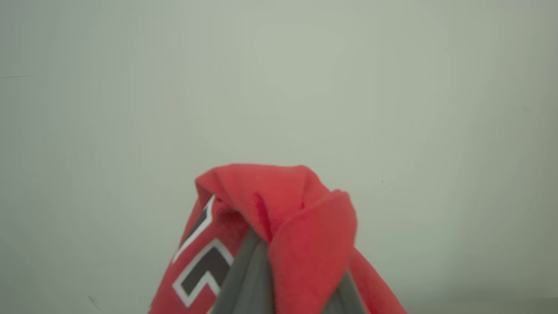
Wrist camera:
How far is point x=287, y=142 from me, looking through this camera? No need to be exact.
The range from the camera to point x=287, y=142 is 78 cm.
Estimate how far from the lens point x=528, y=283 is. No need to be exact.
The distance from the camera to point x=528, y=283 is 96 cm.
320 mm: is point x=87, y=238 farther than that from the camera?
yes
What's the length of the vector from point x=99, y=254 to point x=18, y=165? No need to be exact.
The real-world distance between point x=99, y=254 and point x=18, y=165 is approximately 35 cm.
